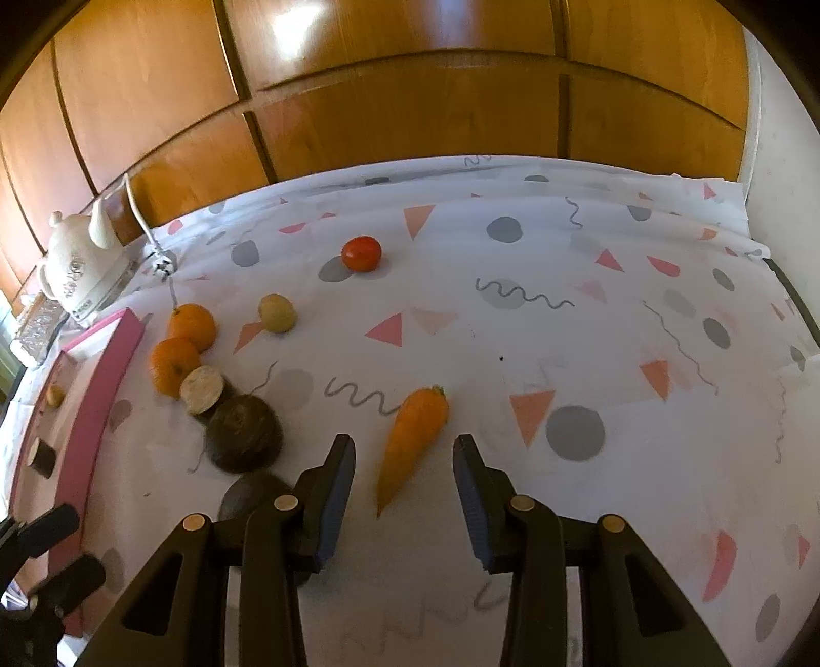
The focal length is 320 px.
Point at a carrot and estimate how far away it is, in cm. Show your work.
Pixel: (423, 415)
Endpoints: (388, 438), (419, 459)
Apparent size = √((419 - 388)² + (459 - 438)²) = 37 px
Actual size ≈ 1.6 cm
Distance from the camera = focal length · actual size / apparent size = 320 · 1.6 / 37 = 13.8 cm
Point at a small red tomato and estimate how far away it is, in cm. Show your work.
Pixel: (363, 251)
Endpoints: (361, 236), (361, 272)
Apparent size = 272 - 236 = 36 px
Actual size ≈ 2.7 cm
Distance from the camera = focal length · actual size / apparent size = 320 · 2.7 / 36 = 24.0 cm
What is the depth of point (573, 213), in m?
0.218
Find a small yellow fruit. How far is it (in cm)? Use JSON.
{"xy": [277, 313], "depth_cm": 19.2}
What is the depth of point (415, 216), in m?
0.234
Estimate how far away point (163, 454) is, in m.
0.147
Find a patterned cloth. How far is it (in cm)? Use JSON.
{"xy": [602, 322], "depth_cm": 17.0}
